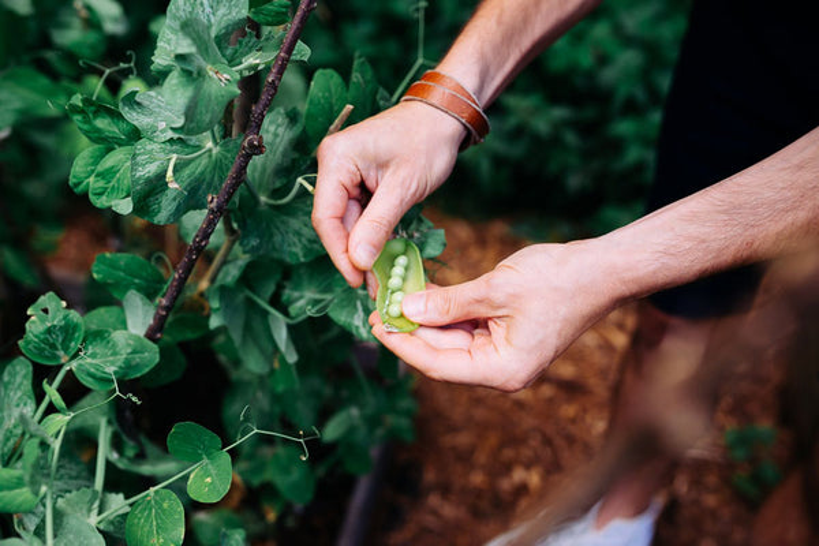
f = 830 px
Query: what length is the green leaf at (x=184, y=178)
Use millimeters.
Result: About 63 mm.
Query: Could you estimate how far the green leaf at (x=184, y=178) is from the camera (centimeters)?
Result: Close to 45.2 cm.
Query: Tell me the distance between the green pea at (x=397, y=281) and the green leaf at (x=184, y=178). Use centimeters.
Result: 15.8 cm
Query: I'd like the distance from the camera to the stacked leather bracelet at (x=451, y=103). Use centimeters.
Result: About 57.6 cm from the camera.
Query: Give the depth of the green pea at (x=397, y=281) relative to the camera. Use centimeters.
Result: The green pea at (x=397, y=281) sits about 54.4 cm away.
